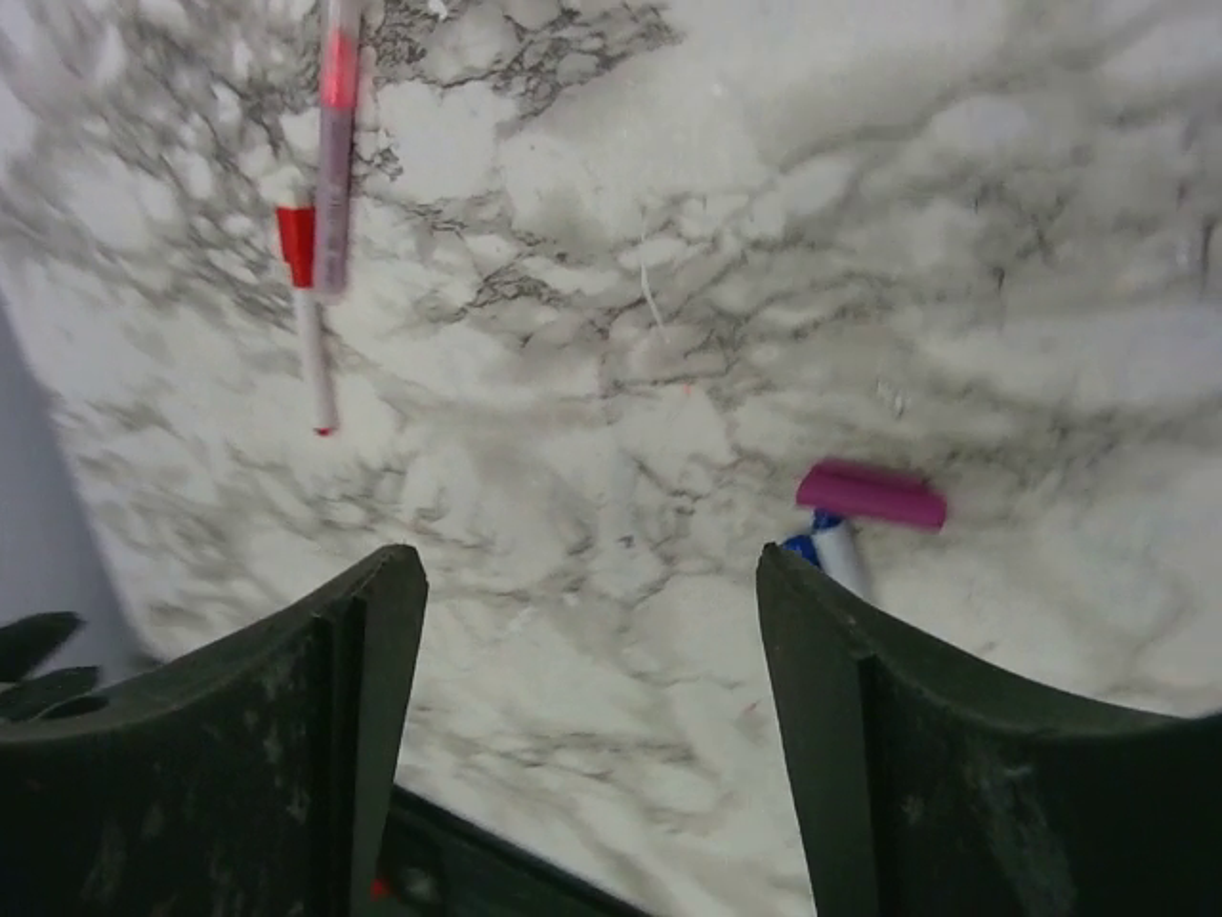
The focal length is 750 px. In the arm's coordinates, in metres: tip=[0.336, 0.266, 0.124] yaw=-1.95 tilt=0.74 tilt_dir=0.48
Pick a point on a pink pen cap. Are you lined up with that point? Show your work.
Pink pen cap: pixel (846, 488)
Going straight down, the gripper lands at: (796, 411)
Offset right in the image ≈ 0.020 m
Offset up in the image ≈ -0.018 m
Image right, in the arm's axes = (cos(yaw), sin(yaw)) = (cos(-1.95), sin(-1.95)) = (-0.370, -0.929)
Image up, in the arm's axes = (-sin(yaw), cos(yaw)) = (0.929, -0.370)
Move = offset right * image right + offset up * image up = 0.020 * (-0.370, -0.929) + (-0.018) * (0.929, -0.370) = (-0.024, -0.012) m
New position = tip + move = (0.336, 0.266) + (-0.024, -0.012) = (0.312, 0.254) m
Distance to move = sqrt((-0.024)^2 + (-0.012)^2) = 0.027 m
Lined up (within 0.02 m)? 0.027 >= 0.02, so no
